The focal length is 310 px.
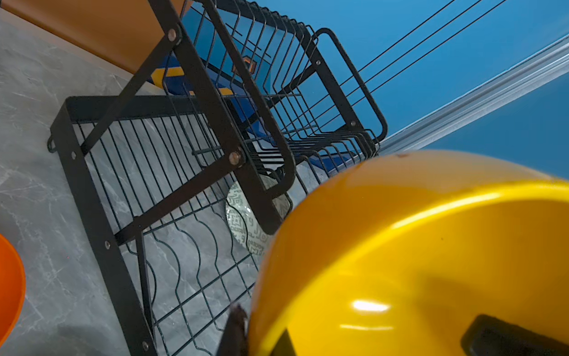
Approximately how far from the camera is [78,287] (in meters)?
0.310

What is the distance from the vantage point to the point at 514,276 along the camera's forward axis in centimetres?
12.3

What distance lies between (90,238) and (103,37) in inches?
11.80

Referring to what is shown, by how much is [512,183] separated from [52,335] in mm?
367

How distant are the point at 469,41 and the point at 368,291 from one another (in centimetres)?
61.6

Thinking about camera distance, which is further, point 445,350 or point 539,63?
point 539,63

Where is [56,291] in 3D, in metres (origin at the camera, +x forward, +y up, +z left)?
(0.293, -0.105, 0.228)

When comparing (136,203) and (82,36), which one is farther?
(82,36)

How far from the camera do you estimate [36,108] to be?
338mm

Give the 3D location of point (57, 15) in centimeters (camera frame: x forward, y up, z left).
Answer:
(39.4, 21.9, 32.7)

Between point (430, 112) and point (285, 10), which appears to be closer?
point (285, 10)

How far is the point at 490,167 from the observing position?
0.246 feet

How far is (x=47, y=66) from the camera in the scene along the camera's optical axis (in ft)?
1.206

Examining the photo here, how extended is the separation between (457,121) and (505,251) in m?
0.702

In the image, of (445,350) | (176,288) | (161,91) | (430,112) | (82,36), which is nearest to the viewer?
(445,350)

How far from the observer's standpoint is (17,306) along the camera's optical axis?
229 mm

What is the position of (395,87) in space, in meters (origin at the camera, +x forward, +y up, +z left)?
(0.661, 0.182, -0.232)

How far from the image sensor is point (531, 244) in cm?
11.3

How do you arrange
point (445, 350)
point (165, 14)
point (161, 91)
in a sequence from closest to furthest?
point (445, 350) < point (165, 14) < point (161, 91)

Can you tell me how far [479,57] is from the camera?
0.627 metres

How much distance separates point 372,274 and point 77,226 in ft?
1.094

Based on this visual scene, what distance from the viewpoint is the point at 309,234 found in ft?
0.255

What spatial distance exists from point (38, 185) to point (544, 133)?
84.0 cm
